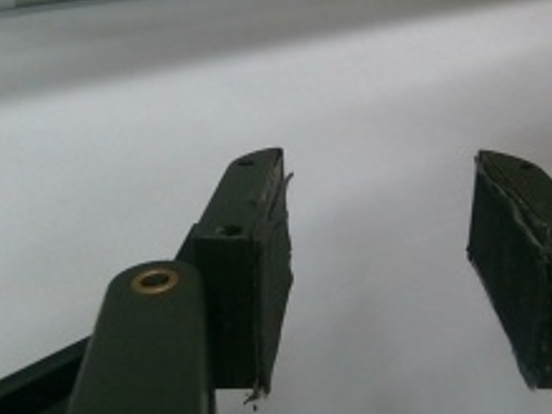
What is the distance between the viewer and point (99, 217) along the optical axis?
15.7 centimetres

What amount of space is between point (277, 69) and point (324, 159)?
4.4 cm

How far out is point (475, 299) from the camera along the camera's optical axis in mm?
157

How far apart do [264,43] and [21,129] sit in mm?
90

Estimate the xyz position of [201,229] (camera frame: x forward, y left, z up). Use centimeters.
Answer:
(8.2, 1.1, -0.3)

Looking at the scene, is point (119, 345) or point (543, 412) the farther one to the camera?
point (543, 412)

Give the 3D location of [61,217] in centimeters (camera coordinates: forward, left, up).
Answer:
(15.5, 5.7, -0.3)

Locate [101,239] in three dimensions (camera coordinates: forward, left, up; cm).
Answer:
(15.3, 4.6, -0.9)

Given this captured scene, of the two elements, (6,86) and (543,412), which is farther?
(6,86)

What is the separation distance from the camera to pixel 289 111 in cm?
19.1

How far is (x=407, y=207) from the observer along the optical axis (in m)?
0.174

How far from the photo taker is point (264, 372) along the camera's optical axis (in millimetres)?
86

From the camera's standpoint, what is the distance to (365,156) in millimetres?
184

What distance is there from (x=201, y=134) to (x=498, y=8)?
0.167 m

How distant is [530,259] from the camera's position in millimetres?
82

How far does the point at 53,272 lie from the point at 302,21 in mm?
136

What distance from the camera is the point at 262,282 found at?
82 millimetres

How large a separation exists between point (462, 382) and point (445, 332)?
14 millimetres

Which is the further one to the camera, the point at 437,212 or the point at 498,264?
the point at 437,212

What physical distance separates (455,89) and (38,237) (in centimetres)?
15.7

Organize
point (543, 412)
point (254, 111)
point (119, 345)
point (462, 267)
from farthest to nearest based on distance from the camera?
point (254, 111), point (462, 267), point (543, 412), point (119, 345)

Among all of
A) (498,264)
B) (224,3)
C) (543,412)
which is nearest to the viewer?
(498,264)

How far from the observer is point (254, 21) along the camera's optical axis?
0.216m
